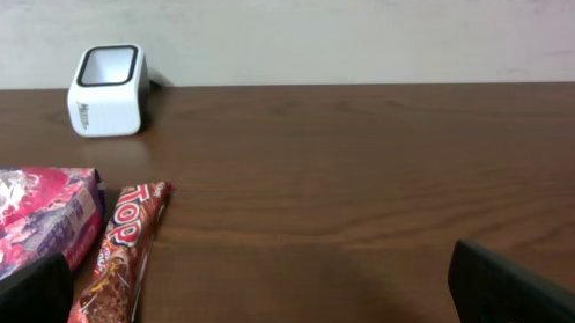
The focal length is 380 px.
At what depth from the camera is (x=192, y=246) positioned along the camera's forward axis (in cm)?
31.8

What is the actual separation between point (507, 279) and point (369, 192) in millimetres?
302

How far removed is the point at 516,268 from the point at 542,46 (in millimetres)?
613

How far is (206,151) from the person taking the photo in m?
0.438

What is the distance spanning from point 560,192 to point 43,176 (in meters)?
0.472

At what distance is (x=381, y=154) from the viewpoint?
1.436 ft

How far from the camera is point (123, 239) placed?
0.942 feet

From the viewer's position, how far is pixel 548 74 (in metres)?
0.595

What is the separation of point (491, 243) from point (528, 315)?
0.936 ft

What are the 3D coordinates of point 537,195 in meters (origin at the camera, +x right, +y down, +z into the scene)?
(0.238, 0.032, 0.382)

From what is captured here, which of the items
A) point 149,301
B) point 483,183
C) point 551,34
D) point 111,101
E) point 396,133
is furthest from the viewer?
point 551,34

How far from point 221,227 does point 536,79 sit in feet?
1.776

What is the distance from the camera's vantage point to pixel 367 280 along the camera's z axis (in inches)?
11.63

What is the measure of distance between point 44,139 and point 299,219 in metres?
0.352

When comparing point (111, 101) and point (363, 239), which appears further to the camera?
point (111, 101)

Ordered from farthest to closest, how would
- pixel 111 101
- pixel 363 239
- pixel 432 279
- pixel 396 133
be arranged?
pixel 396 133, pixel 111 101, pixel 363 239, pixel 432 279

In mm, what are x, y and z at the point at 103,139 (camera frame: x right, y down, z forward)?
(-235, -28, 458)

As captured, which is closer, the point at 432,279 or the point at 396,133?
the point at 432,279

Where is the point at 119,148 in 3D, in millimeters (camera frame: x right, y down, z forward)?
(-205, -15, 441)

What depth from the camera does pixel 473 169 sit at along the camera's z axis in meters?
0.417

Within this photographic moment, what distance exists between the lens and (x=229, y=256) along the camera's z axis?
31.0 centimetres

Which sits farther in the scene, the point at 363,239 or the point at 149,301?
the point at 363,239

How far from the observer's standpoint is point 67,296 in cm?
9.1
